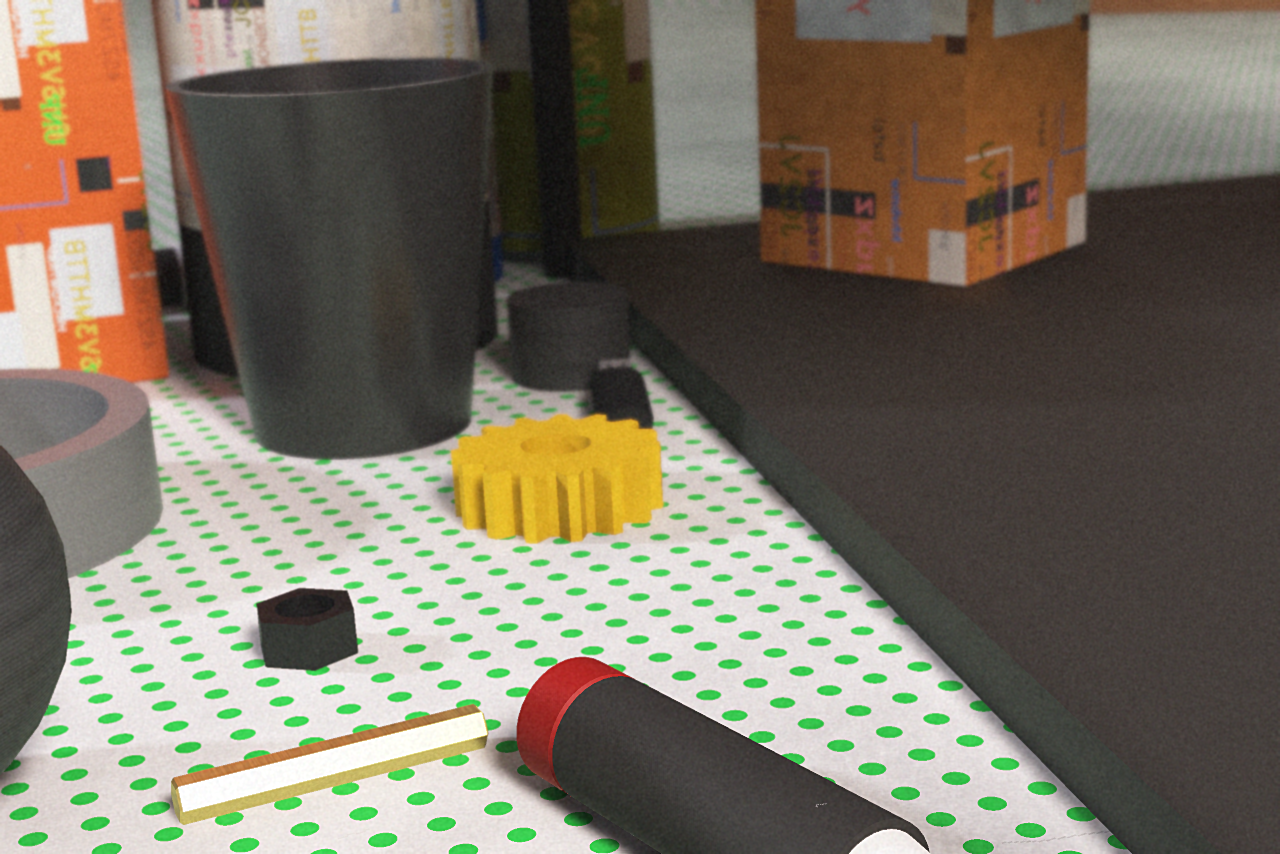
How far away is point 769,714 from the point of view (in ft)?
0.95

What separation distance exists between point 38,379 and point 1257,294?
0.31 m

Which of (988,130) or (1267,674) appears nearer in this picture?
(1267,674)

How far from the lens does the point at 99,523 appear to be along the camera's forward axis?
367 millimetres

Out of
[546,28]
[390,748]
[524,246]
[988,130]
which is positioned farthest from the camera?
[524,246]

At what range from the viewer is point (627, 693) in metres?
0.26

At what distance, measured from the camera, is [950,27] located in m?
0.49

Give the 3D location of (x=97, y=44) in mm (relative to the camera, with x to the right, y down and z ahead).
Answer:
(-140, -99, 477)

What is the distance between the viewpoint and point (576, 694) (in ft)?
0.85

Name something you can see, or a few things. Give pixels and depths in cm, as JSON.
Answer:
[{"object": "nut", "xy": [307, 628], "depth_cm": 31.2}]

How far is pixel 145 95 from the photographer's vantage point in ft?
3.92

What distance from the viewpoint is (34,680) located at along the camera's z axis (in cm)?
25.4

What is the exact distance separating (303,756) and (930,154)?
29.8cm

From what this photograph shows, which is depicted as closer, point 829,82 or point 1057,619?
point 1057,619

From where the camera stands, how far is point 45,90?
47.6 centimetres

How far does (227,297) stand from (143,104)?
2.532 ft

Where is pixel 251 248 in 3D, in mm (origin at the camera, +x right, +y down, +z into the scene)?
(-86, -40, 411)

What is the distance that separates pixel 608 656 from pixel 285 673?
0.181 feet
